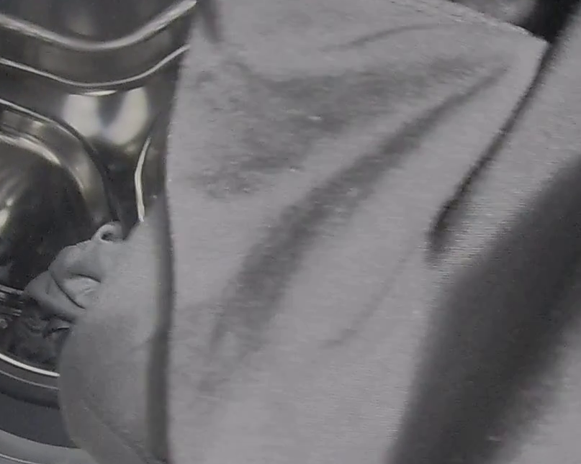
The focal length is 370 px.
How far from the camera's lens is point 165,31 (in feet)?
1.227

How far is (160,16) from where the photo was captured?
1.204 feet

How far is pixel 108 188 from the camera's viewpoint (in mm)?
424

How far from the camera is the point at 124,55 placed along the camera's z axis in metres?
0.362

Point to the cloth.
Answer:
(422, 320)

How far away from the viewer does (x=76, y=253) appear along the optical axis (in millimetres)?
290

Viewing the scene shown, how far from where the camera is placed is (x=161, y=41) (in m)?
0.376

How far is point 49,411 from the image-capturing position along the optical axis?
0.221 metres

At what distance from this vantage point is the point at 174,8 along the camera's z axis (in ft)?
1.219
